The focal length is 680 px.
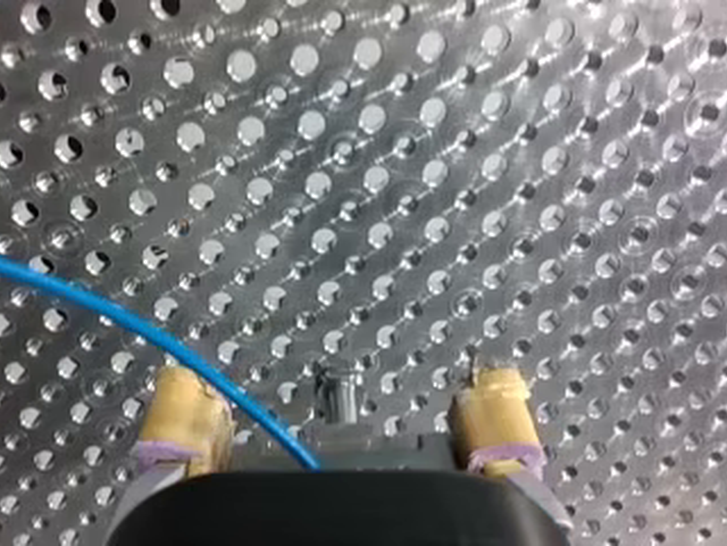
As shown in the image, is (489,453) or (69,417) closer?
(489,453)

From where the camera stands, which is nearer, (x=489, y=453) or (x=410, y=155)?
(x=489, y=453)

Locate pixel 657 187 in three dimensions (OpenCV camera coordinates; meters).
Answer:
(0.100, -0.029, 0.239)

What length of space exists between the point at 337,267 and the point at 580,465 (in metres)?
0.131

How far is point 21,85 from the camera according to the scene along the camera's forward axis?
21.3cm

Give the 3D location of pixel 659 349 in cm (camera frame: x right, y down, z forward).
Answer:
(11.1, 2.9, 26.3)

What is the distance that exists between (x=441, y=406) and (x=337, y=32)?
14.1cm

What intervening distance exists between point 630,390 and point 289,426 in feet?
0.435

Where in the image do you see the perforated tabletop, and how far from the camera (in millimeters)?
[553,171], 235 millimeters

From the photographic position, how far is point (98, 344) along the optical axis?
24.8 centimetres

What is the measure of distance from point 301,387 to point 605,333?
0.116 meters

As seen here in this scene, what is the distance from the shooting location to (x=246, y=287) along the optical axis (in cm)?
24.3

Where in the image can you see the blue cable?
(64, 292)

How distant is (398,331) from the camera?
9.97 inches

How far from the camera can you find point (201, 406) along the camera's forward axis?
4.44 inches

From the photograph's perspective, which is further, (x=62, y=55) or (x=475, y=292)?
(x=475, y=292)

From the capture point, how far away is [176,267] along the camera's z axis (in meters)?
0.238

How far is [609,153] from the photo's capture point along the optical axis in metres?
0.235

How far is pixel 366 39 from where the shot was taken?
215 millimetres
